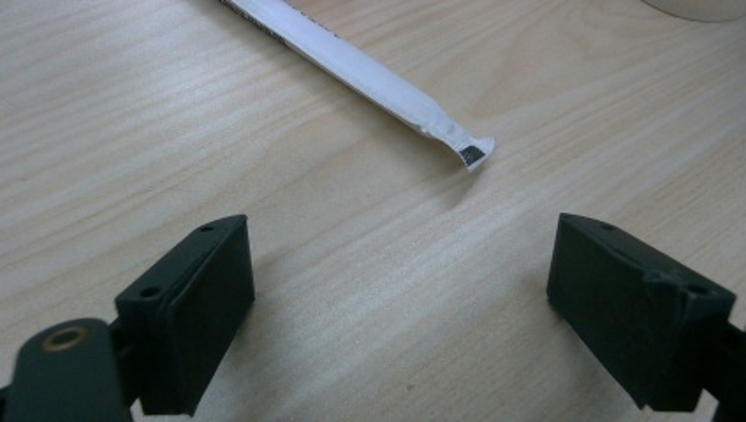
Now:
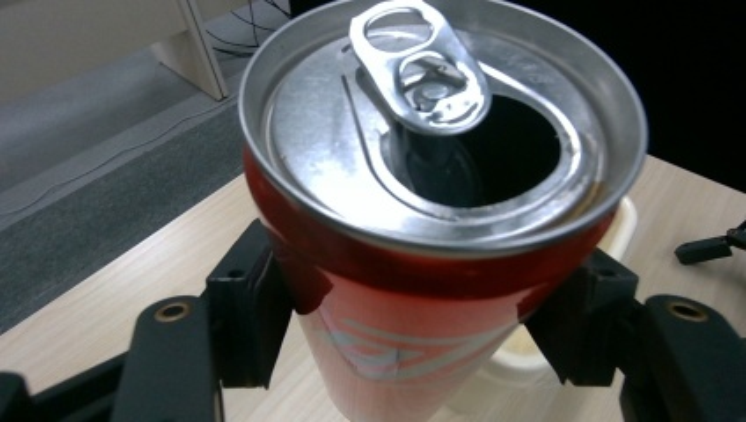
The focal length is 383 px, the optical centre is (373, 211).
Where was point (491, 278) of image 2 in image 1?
out of view
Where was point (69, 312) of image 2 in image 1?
out of view
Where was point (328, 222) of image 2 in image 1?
moved
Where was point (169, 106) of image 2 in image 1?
out of view
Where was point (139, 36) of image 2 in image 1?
out of view
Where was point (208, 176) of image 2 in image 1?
out of view
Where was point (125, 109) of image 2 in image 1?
out of view
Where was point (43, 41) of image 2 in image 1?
out of view
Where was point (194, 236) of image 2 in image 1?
out of view
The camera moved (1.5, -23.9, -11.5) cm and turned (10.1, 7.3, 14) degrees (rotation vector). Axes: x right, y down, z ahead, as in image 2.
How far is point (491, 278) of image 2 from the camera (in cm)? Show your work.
In image 1: out of view, so can't triangulate
Estimated depth ~ 5.4 cm
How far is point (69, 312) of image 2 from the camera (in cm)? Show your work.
In image 1: out of view, so can't triangulate
Estimated depth ~ 36.4 cm
